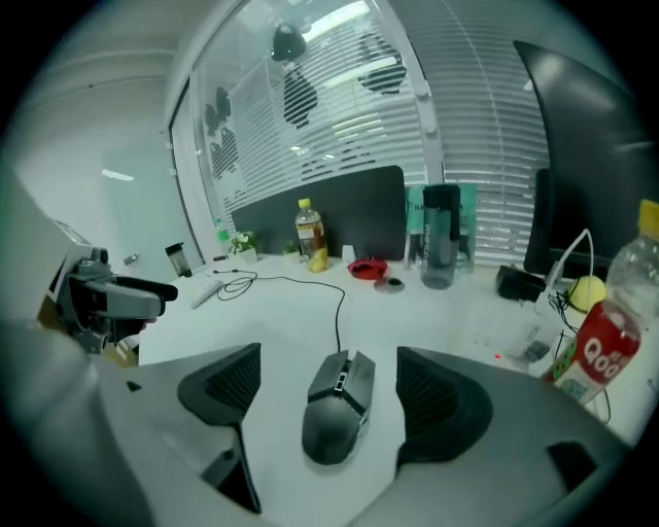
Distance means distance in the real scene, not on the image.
Straight-line distance, the point at (323, 211) to the point at (197, 184): fifty-eight inches.
The point at (302, 292) and the point at (305, 145) sit about nineteen inches from each other.
The distance between the lens and the point at (305, 145) is seventeen inches.
The depth of the point at (302, 292) is fourteen inches.
The estimated distance from the point at (356, 216) to the point at (196, 194) is sixty-five inches.
Relative to the camera, the point at (323, 211) sits at a depth of seventeen inches.
